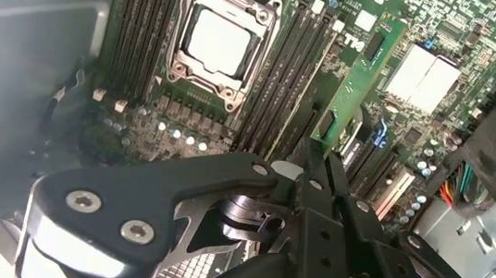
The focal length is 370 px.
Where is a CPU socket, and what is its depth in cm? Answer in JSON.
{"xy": [224, 37], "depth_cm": 29.1}
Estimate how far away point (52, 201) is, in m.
0.070
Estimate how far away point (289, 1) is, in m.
0.281
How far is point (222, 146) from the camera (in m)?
0.346
